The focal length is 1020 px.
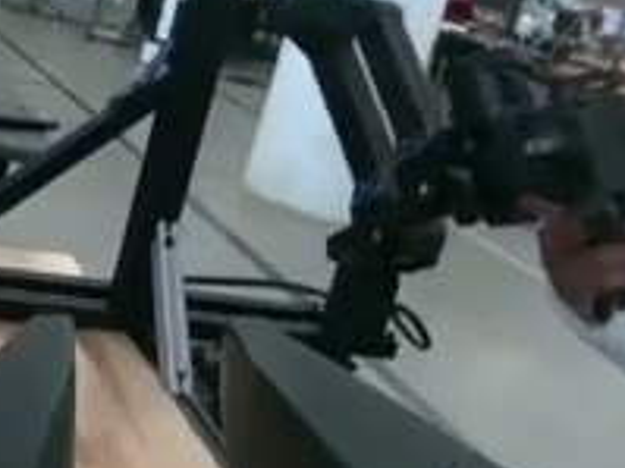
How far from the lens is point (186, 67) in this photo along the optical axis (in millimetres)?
889

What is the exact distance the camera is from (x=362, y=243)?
3.410ft

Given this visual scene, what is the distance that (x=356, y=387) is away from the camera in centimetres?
9.2

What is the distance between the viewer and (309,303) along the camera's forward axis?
1.097 m

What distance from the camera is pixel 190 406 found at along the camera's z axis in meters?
0.816

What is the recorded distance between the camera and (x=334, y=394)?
0.285 feet

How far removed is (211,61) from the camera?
0.894m

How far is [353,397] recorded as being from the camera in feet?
0.293

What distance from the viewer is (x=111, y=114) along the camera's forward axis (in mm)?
885
